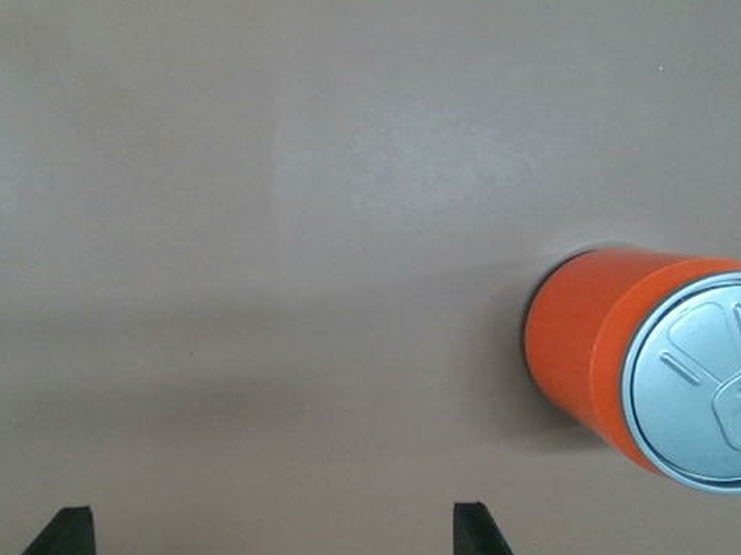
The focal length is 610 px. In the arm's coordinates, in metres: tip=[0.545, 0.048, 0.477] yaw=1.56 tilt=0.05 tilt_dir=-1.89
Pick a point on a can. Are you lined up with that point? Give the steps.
Can: pixel (680, 356)
Going straight down, the gripper lands at: (324, 303)
Gap right in the image ~ 0.262 m
Gap up in the image ~ -0.017 m
Image right, in the arm's axes = (cos(yaw), sin(yaw)) = (cos(1.56), sin(1.56)) = (0.011, 1.000)
Image up, in the arm's axes = (-sin(yaw), cos(yaw)) = (-1.000, 0.011)
Move = gap right * image right + gap up * image up = 0.262 * (0.011, 1.000) + (-0.017) * (-1.000, 0.011) = (0.020, 0.262) m
Goal = tip + move = (0.545, 0.048) + (0.020, 0.262) = (0.565, 0.310) m
Distance to move = sqrt(0.020**2 + 0.262**2) = 0.263 m
Lined up (within 0.02 m)? 0.263 >= 0.02, so no
